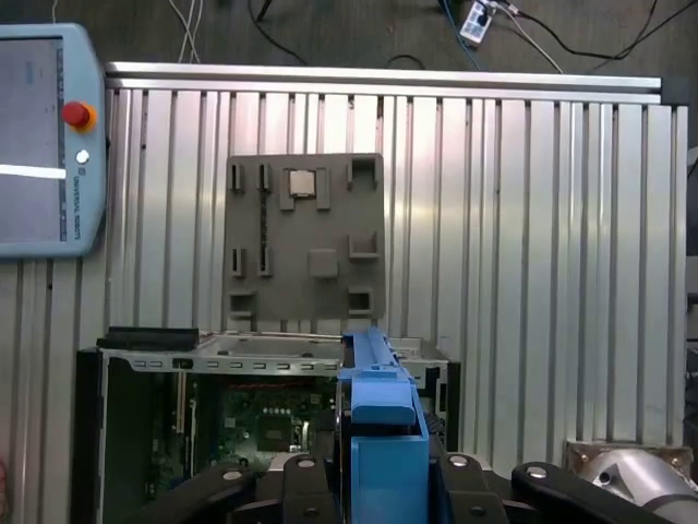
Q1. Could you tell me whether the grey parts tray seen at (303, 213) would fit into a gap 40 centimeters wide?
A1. Yes.

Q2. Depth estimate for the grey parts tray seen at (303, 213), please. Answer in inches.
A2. 22.4 inches.

